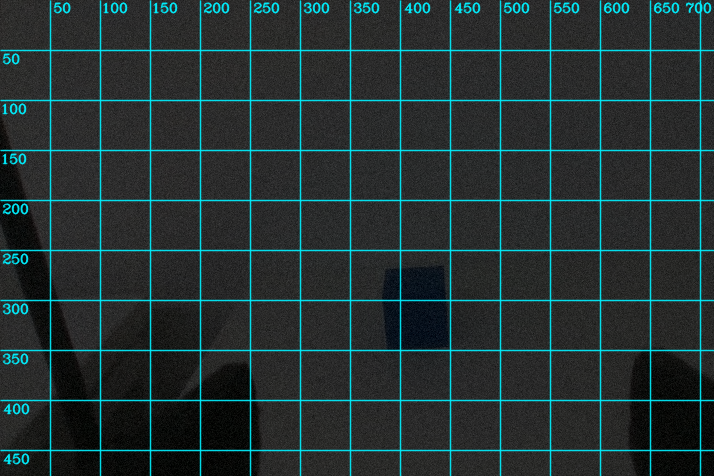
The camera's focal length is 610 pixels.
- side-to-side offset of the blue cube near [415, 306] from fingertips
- 0.015 m left
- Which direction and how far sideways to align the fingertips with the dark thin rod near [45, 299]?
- 0.255 m left
